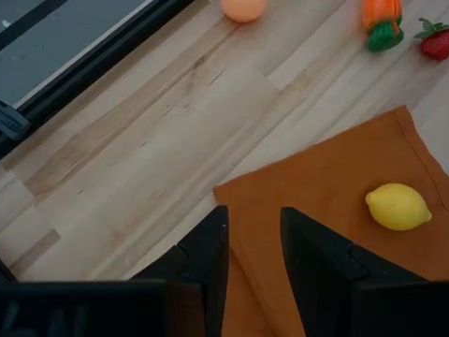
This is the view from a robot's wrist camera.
Suppose the image is cut in two down the middle and only the right piece is saved. Is the lemon in the saved piece? Answer in JSON.
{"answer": "yes"}
For a person standing where the camera is and facing the same way, which hand, right or left, is farther from the orange cloth located at column 321, row 182? Answer in JSON.
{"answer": "left"}
